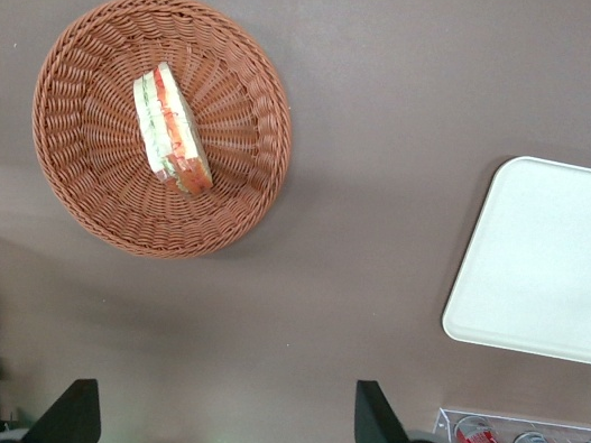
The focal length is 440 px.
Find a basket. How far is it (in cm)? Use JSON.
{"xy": [81, 195], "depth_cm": 53.4}
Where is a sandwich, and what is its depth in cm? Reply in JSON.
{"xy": [172, 128], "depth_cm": 44.3}
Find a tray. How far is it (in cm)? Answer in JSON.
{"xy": [552, 262], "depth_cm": 58.1}
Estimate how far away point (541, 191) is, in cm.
54.8
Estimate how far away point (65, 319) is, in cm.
64.3
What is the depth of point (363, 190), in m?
0.561
